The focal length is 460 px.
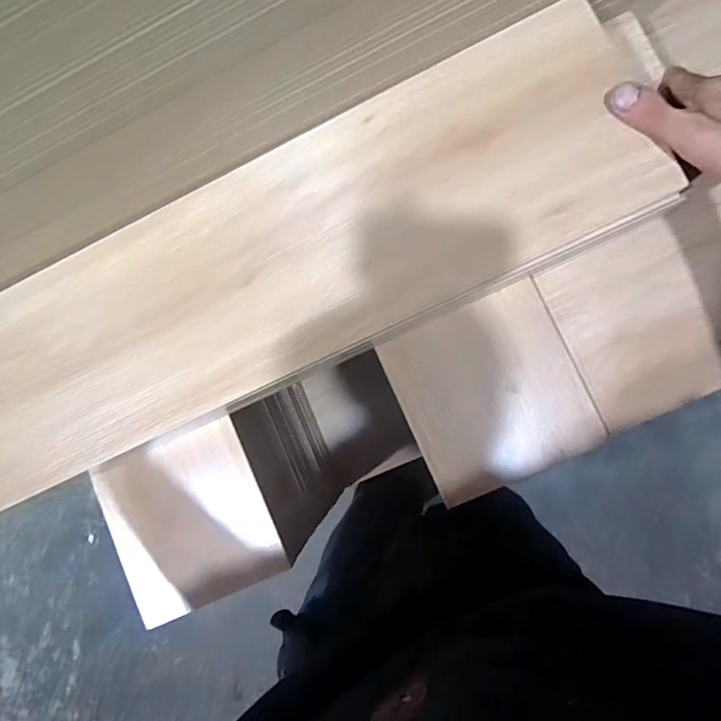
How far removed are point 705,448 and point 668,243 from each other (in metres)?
1.101

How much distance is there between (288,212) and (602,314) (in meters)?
0.329

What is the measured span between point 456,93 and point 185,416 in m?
0.345

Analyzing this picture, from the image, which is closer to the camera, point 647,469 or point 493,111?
point 493,111

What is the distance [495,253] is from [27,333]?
410 mm

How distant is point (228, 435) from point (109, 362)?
15.1cm

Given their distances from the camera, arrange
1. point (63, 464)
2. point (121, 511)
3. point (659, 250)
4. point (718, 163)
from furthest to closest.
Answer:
1. point (121, 511)
2. point (659, 250)
3. point (63, 464)
4. point (718, 163)

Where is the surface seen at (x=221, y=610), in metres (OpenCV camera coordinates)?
(-0.422, 0.761, 1.415)

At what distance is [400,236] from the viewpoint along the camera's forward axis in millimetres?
363

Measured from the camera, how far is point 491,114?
1.174ft

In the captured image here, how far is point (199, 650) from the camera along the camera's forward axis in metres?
1.408

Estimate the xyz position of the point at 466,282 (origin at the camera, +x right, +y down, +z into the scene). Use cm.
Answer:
(8.3, -6.2, 35.5)

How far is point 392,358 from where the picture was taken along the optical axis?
477 millimetres

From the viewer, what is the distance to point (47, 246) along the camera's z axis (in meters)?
0.392

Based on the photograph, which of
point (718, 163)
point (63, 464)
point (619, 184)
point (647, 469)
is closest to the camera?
point (718, 163)

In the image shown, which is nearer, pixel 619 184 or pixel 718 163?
pixel 718 163

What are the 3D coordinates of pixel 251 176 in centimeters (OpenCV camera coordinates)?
(-9.1, -15.5, 38.2)

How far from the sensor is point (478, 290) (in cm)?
35.6

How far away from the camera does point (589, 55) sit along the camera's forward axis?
13.67 inches

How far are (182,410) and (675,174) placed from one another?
430 millimetres

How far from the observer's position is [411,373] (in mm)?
476

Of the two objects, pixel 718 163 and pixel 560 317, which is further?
pixel 560 317

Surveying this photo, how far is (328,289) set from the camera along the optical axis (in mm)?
370
